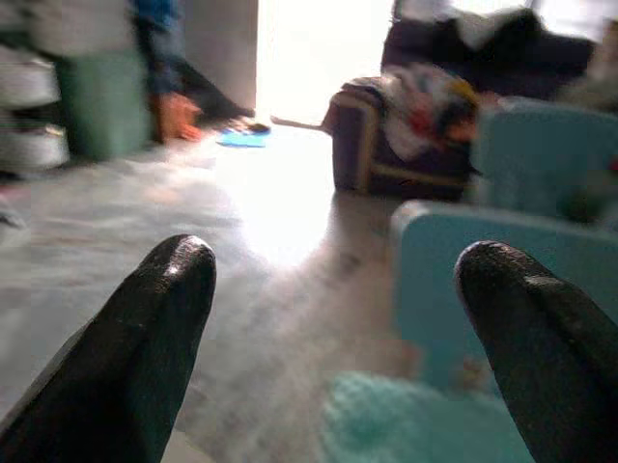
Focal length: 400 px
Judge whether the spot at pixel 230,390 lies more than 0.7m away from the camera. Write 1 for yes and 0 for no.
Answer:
1
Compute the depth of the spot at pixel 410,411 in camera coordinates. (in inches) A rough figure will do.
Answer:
18in.
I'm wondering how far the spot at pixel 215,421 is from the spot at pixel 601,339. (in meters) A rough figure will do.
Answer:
0.99m.
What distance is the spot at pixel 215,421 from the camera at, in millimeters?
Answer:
917mm.
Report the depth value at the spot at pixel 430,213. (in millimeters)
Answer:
484mm.
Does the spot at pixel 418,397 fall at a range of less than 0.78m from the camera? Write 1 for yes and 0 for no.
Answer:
1
